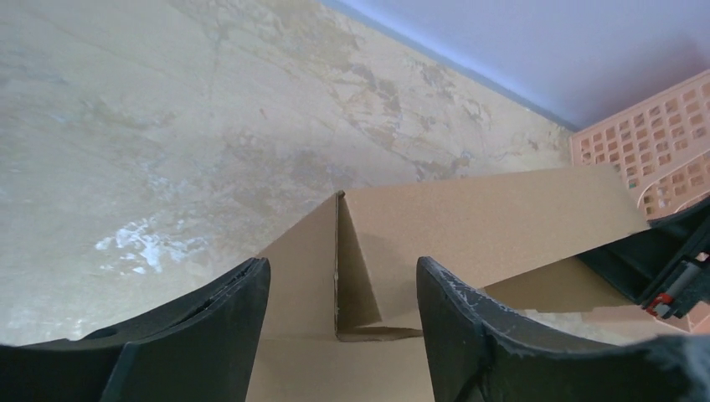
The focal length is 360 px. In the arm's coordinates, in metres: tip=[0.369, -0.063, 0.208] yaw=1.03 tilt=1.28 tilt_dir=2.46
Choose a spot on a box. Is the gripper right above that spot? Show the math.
Box: at (504, 226)
Where the gripper would land: (325, 274)
Offset right in the image ≈ 0.095 m
Offset up in the image ≈ 0.032 m
Image right, in the arm's axes = (cos(yaw), sin(yaw)) = (cos(1.03), sin(1.03)) = (0.515, 0.857)
Image up, in the arm's axes = (-sin(yaw), cos(yaw)) = (-0.857, 0.515)
Move = offset right × image right + offset up × image up = 0.095 × (0.515, 0.857) + 0.032 × (-0.857, 0.515) = (0.022, 0.098) m
New position = tip + move = (0.369, -0.063) + (0.022, 0.098) = (0.391, 0.035) m
Distance to move = √(0.022² + 0.098²) = 0.100 m
Lined up (within 0.02 m)? 0.100 ≥ 0.02, so no
